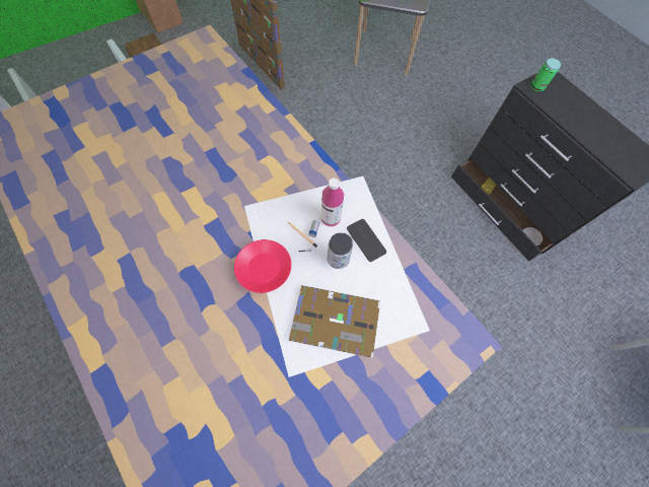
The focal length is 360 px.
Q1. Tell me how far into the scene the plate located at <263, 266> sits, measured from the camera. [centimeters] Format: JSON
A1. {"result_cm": 113.3}

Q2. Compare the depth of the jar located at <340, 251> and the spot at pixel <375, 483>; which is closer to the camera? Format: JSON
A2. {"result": "jar located at <340, 251>"}

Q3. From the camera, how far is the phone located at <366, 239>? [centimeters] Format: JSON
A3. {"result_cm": 117.7}

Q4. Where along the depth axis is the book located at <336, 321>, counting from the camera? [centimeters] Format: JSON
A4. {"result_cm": 105.7}

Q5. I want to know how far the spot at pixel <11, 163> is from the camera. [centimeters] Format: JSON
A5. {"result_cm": 127.2}

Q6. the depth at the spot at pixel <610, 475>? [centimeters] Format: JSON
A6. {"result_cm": 161.9}

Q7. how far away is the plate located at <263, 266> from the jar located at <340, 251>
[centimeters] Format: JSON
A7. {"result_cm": 26.4}

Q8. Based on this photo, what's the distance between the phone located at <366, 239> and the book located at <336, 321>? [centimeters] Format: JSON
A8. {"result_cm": 28.6}

